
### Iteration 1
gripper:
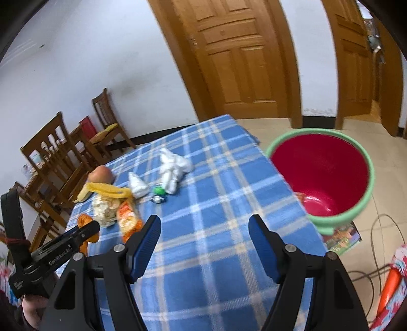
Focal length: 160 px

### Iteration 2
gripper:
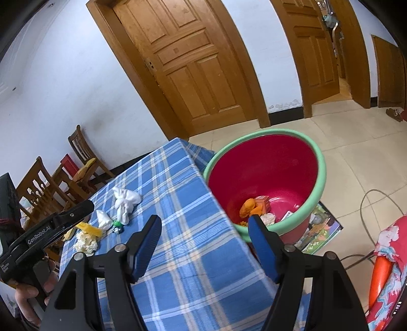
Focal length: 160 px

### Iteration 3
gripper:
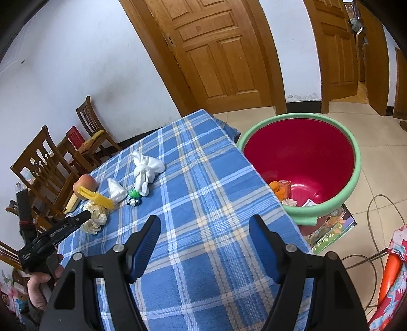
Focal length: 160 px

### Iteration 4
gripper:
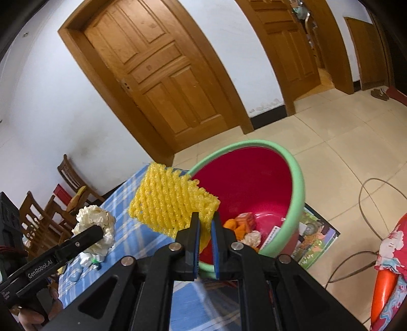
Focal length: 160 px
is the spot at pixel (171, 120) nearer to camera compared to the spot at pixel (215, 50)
No.
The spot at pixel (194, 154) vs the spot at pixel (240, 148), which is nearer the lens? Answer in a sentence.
From the camera's viewpoint, the closer of the spot at pixel (194, 154) and the spot at pixel (240, 148) is the spot at pixel (240, 148).
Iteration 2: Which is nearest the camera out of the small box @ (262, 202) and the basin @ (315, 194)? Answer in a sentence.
Between the small box @ (262, 202) and the basin @ (315, 194), the one that comes first in depth is the basin.
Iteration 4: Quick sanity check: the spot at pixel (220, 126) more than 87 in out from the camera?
No.
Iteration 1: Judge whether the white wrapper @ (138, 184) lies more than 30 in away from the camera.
No.
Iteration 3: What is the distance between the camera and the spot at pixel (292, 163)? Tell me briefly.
The depth of the spot at pixel (292, 163) is 15.6 in.
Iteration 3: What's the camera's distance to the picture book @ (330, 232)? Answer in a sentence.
The range from the camera to the picture book @ (330, 232) is 12.6 in.
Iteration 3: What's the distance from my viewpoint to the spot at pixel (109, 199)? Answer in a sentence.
As far as I can tell, the spot at pixel (109, 199) is 10.3 in from the camera.
